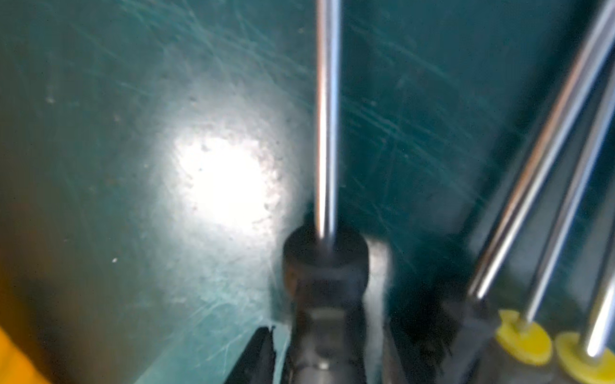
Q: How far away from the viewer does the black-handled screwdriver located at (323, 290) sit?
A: 76 millimetres
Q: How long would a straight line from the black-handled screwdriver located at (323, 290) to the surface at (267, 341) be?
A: 26 millimetres
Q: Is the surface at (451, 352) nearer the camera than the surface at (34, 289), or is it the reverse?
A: the surface at (451, 352)
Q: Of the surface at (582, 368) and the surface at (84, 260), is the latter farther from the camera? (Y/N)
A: Y
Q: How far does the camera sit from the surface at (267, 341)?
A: 89 millimetres
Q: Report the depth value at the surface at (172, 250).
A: 95 millimetres
